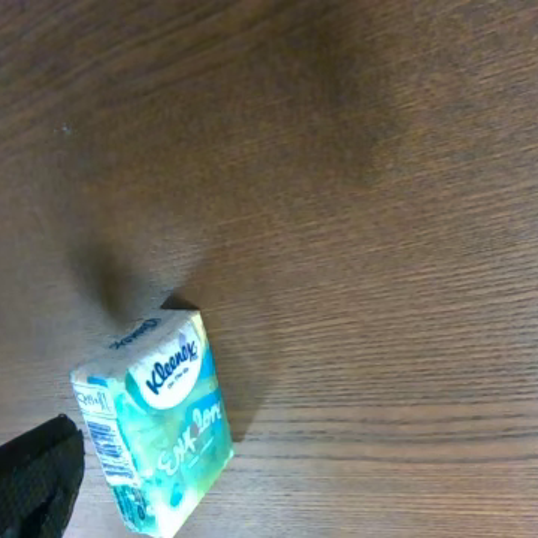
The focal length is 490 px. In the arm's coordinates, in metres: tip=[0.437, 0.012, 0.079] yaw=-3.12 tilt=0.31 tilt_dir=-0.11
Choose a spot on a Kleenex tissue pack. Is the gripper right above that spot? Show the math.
Kleenex tissue pack: pixel (145, 389)
Going straight down, the gripper lands at: (388, 279)
Error right in the image ≈ -0.078 m
Error up in the image ≈ -0.037 m
Image right, in the arm's axes = (cos(yaw), sin(yaw)) = (cos(-3.12), sin(-3.12)) = (-1.000, -0.022)
Image up, in the arm's axes = (-sin(yaw), cos(yaw)) = (0.022, -1.000)
Move = error right * image right + error up * image up = -0.078 * (-1.000, -0.022) + (-0.037) * (0.022, -1.000) = (0.077, 0.039) m
Goal = tip + move = (0.437, 0.012) + (0.077, 0.039) = (0.514, 0.051) m
Distance to move = sqrt(0.077^2 + 0.039^2) = 0.086 m
Lined up (within 0.02 m)? 0.086 >= 0.02, so no
